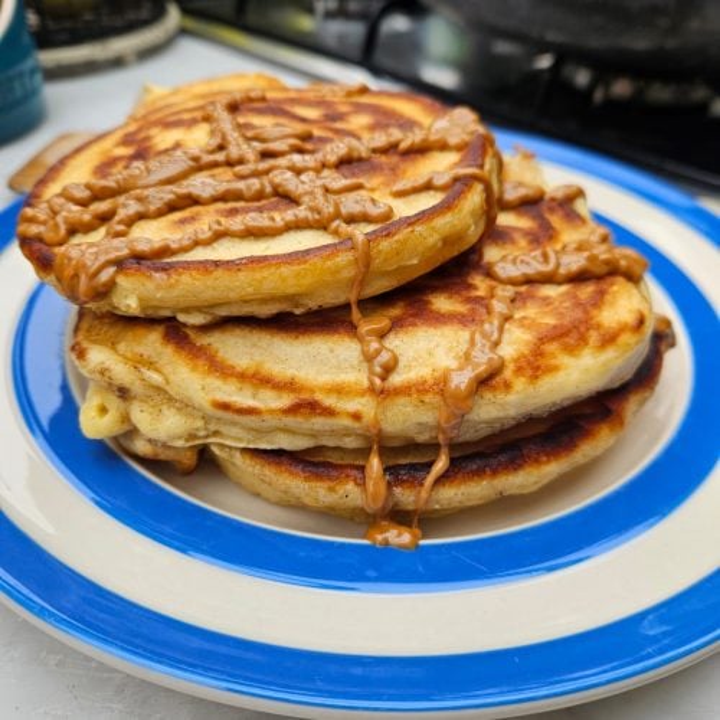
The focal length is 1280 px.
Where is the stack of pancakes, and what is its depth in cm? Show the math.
Location: (342, 300)
Edge pixels: (25, 219), (653, 380)
Size in pixels = sqrt((653 - 25)^2 + (380 - 219)^2) = 648 px
Actual size ≈ 15.5 cm
Depth = focal length * actual size / size in pixels = 1280 * 15.5 / 648 = 30.6 cm
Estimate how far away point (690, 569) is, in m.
0.279
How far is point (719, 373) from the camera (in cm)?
34.3
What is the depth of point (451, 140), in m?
0.338
